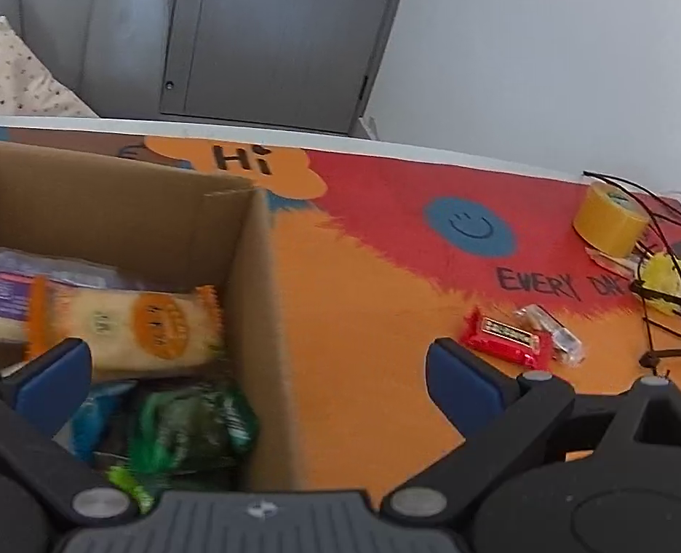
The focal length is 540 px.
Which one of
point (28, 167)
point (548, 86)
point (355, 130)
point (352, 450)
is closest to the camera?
point (28, 167)

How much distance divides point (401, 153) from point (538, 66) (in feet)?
2.693

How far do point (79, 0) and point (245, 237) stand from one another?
716 mm

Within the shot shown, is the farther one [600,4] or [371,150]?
[600,4]

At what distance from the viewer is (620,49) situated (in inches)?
36.69

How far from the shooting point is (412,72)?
1.765 m

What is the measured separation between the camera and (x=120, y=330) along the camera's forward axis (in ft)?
0.680

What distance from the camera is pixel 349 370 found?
0.331m

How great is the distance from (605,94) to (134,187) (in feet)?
3.410

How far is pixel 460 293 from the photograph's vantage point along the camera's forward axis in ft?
1.376

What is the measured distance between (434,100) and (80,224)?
1.540m

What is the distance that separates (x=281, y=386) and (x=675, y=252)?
2.074 feet

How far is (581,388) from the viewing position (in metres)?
0.376

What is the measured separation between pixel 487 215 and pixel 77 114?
65.5cm

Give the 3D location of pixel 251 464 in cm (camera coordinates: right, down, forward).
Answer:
(-3.4, 7.6, 20.6)

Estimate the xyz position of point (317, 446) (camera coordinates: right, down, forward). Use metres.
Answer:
(-0.010, 0.092, 0.285)

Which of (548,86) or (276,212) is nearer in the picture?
(276,212)

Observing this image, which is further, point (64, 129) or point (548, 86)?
point (548, 86)

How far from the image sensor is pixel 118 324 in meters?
0.208

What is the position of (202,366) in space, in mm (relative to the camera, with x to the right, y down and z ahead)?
(-61, 41, 237)

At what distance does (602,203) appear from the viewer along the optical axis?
52.8cm

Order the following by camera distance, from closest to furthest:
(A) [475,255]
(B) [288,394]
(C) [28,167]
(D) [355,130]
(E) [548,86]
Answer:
(B) [288,394], (C) [28,167], (A) [475,255], (E) [548,86], (D) [355,130]

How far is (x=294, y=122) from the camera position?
6.893ft
